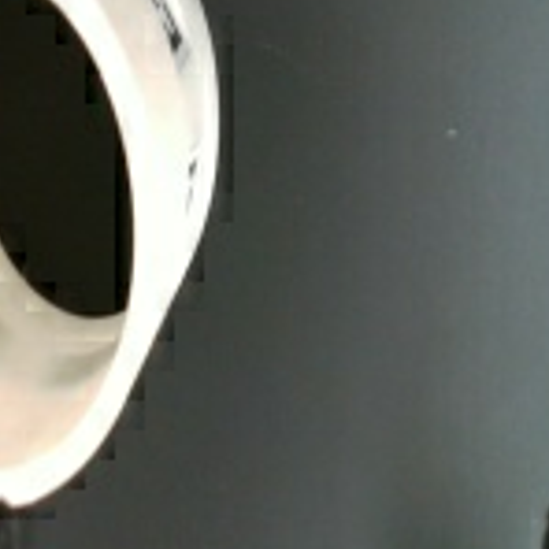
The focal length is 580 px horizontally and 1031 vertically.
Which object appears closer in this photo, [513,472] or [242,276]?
[242,276]

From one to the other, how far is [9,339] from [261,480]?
0.319ft

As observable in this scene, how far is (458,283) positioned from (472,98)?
0.127 feet

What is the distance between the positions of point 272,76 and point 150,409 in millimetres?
82

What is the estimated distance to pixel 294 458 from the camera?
22.5 cm

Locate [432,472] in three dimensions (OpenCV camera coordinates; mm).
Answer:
(61, 43, 232)

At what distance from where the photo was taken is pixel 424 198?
21.8 centimetres

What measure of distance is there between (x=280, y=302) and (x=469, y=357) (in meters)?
0.073

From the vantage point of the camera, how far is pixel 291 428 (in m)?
0.223

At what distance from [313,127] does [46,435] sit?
114 mm

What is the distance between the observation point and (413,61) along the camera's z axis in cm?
21.0

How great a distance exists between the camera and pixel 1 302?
183 millimetres

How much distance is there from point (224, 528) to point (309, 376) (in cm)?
4.7

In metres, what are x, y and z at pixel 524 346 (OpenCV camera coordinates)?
(0.095, 0.015, 0.230)

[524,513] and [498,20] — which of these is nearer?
[498,20]

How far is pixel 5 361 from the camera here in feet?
0.529

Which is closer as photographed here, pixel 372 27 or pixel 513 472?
pixel 372 27

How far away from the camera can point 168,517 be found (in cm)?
22.2

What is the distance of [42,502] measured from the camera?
0.216 metres

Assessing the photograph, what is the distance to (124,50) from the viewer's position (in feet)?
0.341

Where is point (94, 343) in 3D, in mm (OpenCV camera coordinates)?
(-58, 13, 188)
